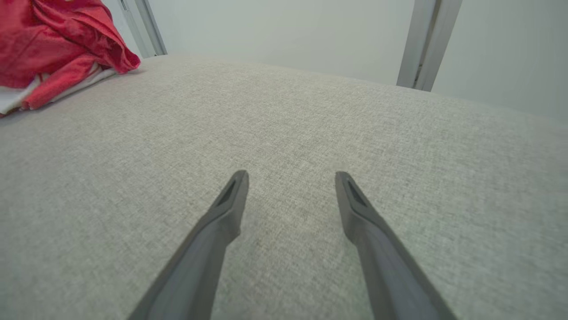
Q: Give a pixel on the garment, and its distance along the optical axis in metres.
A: column 53, row 45, 0.267 metres
